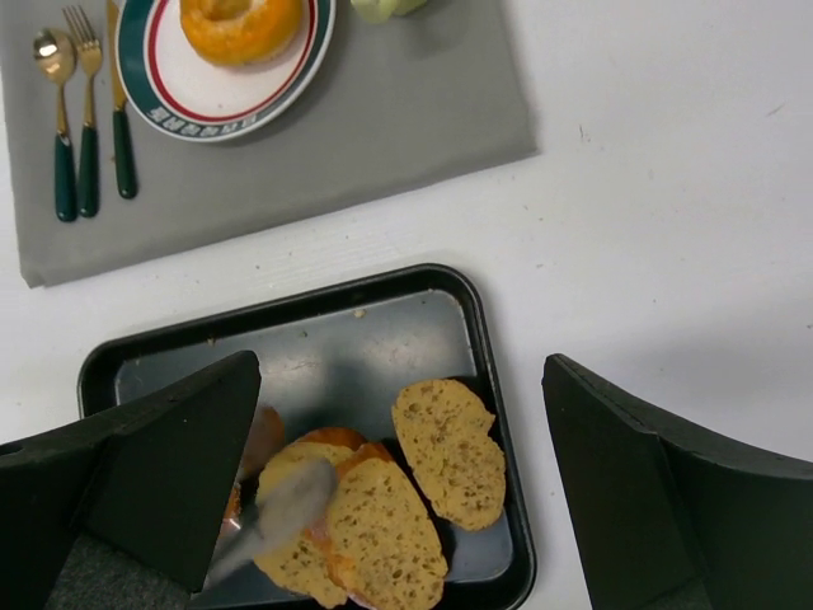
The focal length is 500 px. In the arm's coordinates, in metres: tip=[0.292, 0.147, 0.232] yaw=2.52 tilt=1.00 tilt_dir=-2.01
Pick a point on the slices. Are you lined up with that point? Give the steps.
Slices: at (450, 450)
Where the gripper would land if it went straight down: (487, 360)
Error right in the image ≈ -0.023 m
Error up in the image ≈ -0.059 m
Image right, in the arm's axes = (cos(yaw), sin(yaw)) = (cos(2.52), sin(2.52)) = (-0.813, 0.582)
Image up, in the arm's axes = (-sin(yaw), cos(yaw)) = (-0.582, -0.813)
Move = error right × image right + error up × image up = -0.023 × (-0.813, 0.582) + (-0.059) × (-0.582, -0.813) = (0.053, 0.035) m
New position = tip + move = (0.292, 0.147) + (0.053, 0.035) = (0.345, 0.182) m
Distance to move = √(0.053² + 0.035²) = 0.064 m
Lined up (within 0.02 m)? 0.064 ≥ 0.02, so no
